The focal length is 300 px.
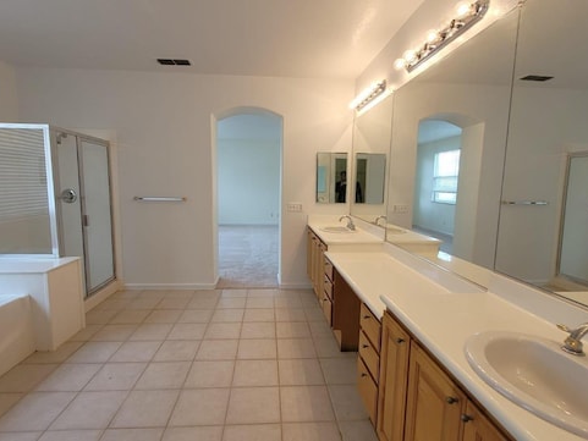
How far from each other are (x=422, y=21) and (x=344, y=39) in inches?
29.4

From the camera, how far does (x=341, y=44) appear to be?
2.74 m

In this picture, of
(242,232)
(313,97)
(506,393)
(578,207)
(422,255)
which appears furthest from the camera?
(242,232)

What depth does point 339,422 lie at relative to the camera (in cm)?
172

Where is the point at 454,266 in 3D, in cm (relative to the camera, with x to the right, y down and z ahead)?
(92, 27, 171)

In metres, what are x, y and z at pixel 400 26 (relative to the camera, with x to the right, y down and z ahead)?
(0.85, -1.56, 2.39)

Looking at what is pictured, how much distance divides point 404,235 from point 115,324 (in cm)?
277

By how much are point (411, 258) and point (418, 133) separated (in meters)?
0.94

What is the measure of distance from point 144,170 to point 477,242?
11.5 feet

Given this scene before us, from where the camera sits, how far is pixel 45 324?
236 cm

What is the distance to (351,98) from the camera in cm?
367

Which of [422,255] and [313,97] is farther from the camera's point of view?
[313,97]

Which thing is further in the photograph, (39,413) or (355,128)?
(355,128)

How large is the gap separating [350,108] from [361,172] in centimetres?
88

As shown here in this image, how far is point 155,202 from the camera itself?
3.67 m

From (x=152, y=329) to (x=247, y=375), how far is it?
3.90 ft

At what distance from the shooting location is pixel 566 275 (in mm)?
1168

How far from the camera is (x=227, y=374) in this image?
212cm

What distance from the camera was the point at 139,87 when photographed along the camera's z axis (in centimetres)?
350

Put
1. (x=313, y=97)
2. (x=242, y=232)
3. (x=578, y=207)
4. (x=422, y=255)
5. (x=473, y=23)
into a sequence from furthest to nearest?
(x=242, y=232) > (x=313, y=97) > (x=422, y=255) > (x=473, y=23) > (x=578, y=207)

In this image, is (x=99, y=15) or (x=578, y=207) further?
(x=99, y=15)

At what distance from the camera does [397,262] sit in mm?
2321

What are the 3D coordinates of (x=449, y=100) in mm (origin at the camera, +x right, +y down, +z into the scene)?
(947, -731, 1817)
